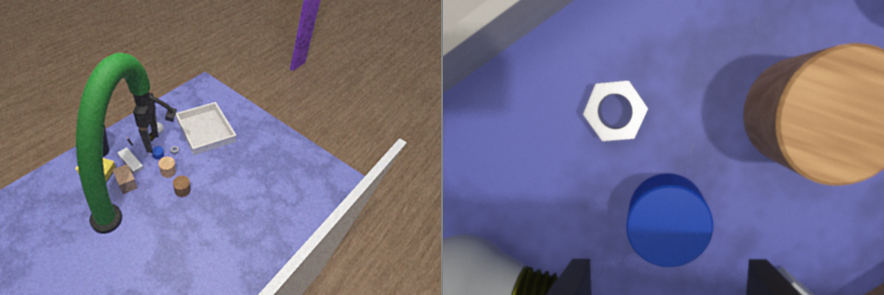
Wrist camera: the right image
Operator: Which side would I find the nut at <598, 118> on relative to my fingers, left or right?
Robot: The nut at <598, 118>? left.
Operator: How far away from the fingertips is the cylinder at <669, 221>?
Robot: That's about 0.031 metres.
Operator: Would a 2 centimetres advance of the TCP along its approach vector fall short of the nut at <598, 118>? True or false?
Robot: true
